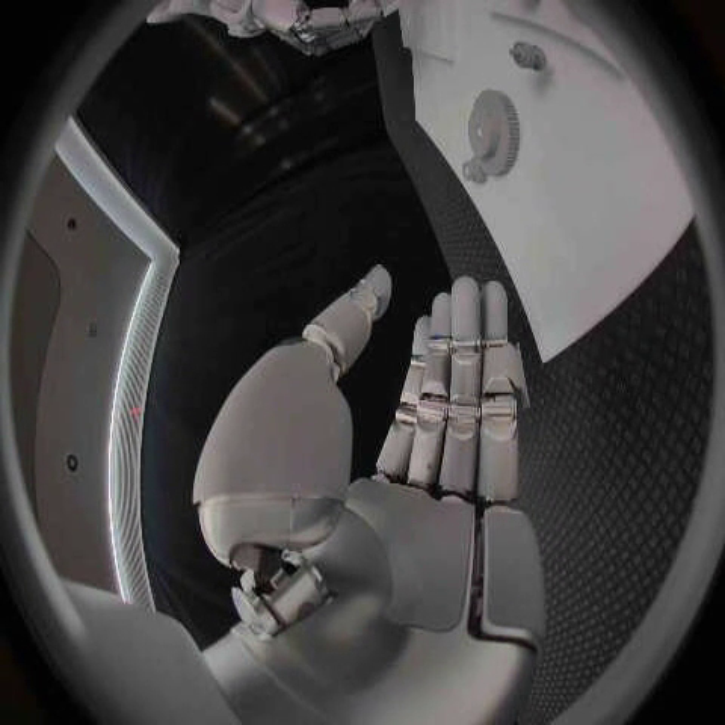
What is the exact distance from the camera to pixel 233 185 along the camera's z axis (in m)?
1.00

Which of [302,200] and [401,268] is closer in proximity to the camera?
[401,268]

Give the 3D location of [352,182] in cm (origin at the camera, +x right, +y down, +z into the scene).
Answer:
(-7.3, -80.4, 96.8)

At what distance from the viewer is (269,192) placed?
110.8 centimetres

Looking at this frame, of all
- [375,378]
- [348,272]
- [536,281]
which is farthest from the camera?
[348,272]

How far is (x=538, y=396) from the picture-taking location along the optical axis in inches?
5.87

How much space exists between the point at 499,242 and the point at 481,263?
0.172ft

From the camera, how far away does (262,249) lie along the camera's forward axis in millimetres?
975

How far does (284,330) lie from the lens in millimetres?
805

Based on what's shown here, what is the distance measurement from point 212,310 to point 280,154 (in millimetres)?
863

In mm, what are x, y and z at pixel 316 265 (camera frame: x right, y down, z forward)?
(-222, -352, 866)

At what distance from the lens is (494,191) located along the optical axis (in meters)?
0.14

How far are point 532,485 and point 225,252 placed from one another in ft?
5.08

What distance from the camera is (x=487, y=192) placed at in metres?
0.16

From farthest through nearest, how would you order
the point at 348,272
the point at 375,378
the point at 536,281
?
the point at 348,272 > the point at 375,378 > the point at 536,281

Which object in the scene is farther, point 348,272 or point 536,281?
point 348,272

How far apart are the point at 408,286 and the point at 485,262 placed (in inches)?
22.75

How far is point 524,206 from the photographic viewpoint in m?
0.11

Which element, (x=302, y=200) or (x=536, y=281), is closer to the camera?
(x=536, y=281)

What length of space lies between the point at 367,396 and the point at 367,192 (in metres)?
0.84

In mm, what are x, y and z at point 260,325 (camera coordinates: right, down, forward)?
(-469, -133, 836)

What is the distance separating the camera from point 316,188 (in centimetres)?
101.4

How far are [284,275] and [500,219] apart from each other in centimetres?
92.4
